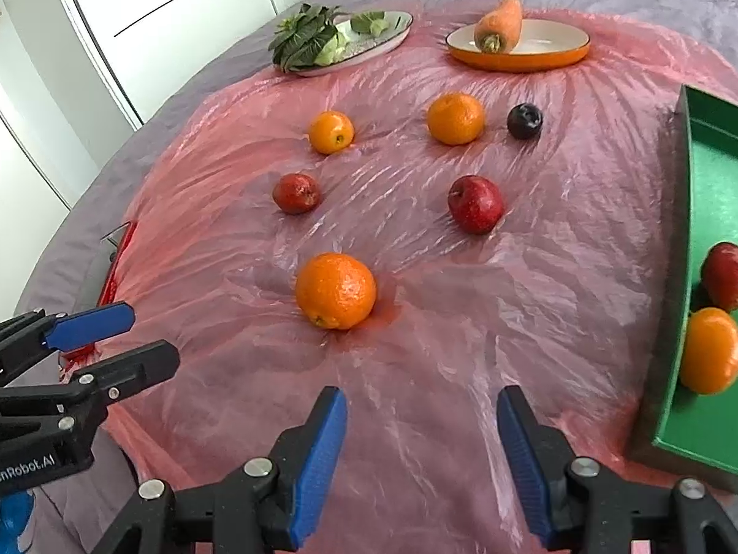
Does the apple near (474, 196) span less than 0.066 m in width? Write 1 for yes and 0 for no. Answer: 1
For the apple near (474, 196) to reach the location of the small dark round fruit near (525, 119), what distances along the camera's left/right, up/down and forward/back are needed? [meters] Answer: 0.044 m right, then 0.070 m up, then 0.034 m forward
